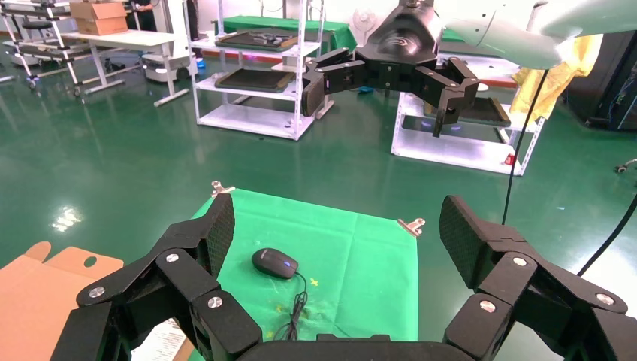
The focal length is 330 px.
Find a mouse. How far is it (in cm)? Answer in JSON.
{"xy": [273, 262], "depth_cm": 72.1}
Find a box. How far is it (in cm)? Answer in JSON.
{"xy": [43, 285], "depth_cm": 64.8}
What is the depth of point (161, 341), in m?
0.577
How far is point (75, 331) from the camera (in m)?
0.078
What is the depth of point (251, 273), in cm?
72.8
